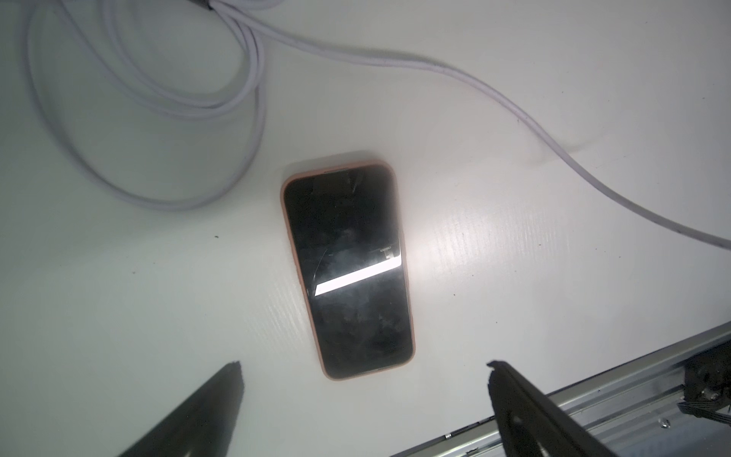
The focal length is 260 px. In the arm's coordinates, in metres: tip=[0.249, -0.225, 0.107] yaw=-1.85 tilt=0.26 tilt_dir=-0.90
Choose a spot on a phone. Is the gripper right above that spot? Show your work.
Phone: at (339, 203)
Going straight down, the gripper lands at: (345, 273)
Gap right in the picture ≈ -0.004 m
Gap up in the picture ≈ 0.046 m
Picture right, in the arm's axes = (cos(yaw), sin(yaw)) = (cos(-1.85), sin(-1.85)) = (-0.276, -0.961)
Picture up, in the arm's axes = (-sin(yaw), cos(yaw)) = (0.961, -0.276)
Move = gap right * picture right + gap up * picture up = -0.004 * (-0.276, -0.961) + 0.046 * (0.961, -0.276) = (0.045, -0.009) m
Target = tip + move = (0.249, -0.225) + (0.045, -0.009) = (0.294, -0.234) m
Length of the move = sqrt(0.045^2 + (-0.009)^2) = 0.046 m
Lined up (within 0.02 m)? 0.046 >= 0.02, so no
